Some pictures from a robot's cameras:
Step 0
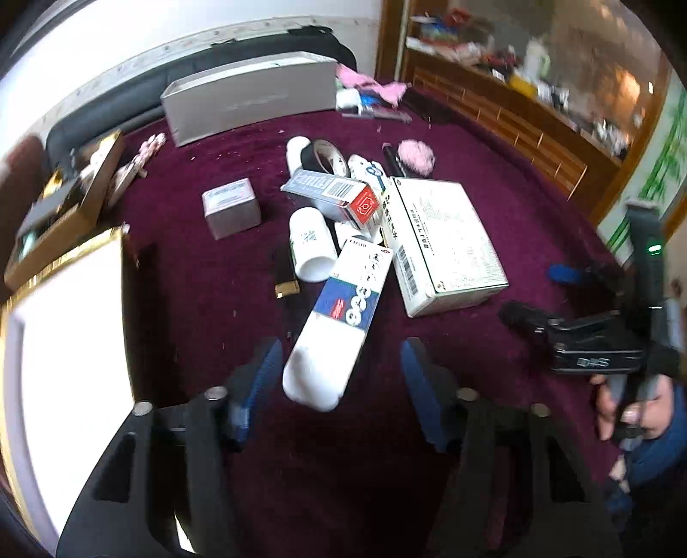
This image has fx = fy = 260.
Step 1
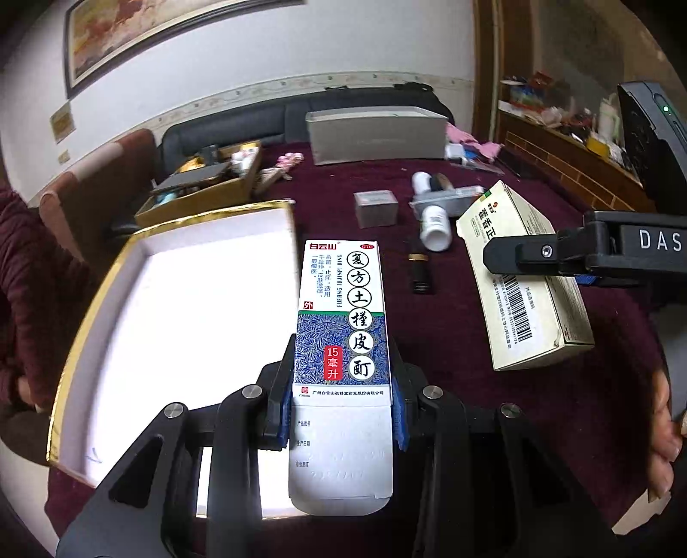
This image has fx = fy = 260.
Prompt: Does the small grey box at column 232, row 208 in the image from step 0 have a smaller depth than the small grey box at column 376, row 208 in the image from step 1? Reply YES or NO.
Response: YES

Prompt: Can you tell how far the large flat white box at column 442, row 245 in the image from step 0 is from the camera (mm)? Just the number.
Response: 173

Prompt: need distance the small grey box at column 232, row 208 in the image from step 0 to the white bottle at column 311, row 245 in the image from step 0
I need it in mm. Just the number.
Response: 82

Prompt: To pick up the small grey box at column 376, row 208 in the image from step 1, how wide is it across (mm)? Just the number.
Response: 53

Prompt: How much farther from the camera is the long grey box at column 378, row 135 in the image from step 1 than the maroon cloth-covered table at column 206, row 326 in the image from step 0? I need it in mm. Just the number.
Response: 293

